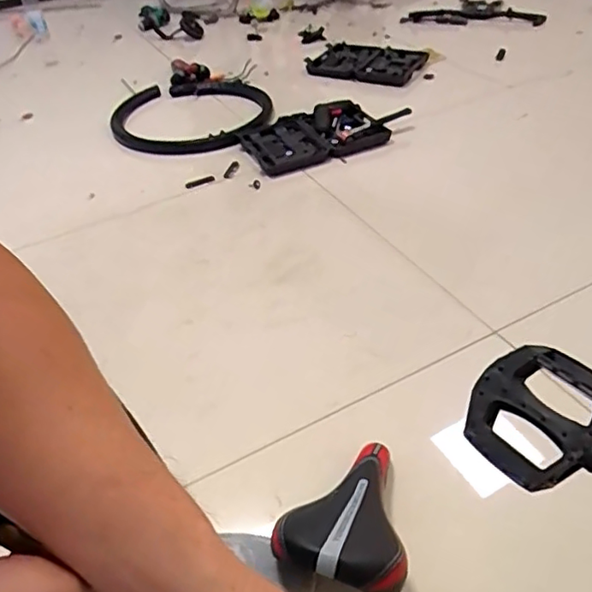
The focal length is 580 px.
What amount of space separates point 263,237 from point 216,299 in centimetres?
24.1

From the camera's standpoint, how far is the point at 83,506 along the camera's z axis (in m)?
0.282

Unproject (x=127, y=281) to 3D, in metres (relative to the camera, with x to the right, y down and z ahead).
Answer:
(-0.353, -0.029, 1.202)

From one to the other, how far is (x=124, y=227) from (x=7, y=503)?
3.709 ft

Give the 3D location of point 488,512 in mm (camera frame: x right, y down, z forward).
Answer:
(430, 484, 1291)

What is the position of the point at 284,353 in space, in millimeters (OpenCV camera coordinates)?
(-21, 104, 1042)

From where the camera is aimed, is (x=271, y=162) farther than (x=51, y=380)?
Yes

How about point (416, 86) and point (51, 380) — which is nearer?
point (51, 380)

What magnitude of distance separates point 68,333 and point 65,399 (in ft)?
0.146

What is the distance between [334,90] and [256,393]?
159.6 cm

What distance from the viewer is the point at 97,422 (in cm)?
29.7

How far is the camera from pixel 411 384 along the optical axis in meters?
1.210

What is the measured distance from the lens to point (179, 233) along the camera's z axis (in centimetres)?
135.7

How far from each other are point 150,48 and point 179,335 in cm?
194.9

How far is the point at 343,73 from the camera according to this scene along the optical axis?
82.18 inches

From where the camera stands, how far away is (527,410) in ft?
1.306

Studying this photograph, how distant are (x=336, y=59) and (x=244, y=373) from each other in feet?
5.097

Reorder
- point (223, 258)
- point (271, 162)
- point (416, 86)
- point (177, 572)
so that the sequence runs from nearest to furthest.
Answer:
1. point (177, 572)
2. point (223, 258)
3. point (271, 162)
4. point (416, 86)

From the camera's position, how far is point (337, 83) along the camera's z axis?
7.181 ft

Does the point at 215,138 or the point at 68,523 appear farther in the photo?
the point at 215,138

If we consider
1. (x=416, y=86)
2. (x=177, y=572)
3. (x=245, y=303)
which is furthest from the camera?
(x=416, y=86)

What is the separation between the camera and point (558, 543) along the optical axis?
1224 mm

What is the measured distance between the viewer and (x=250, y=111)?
6.237 ft
